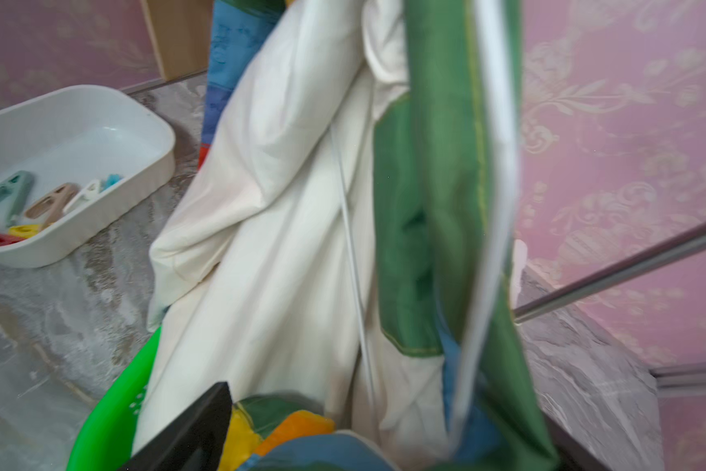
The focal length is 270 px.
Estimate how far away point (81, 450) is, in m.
0.201
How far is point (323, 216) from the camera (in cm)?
16.6
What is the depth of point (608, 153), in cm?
44.4
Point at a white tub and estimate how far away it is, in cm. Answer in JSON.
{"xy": [81, 133], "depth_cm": 41.3}
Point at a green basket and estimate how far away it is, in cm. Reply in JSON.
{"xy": [102, 445], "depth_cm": 20.8}
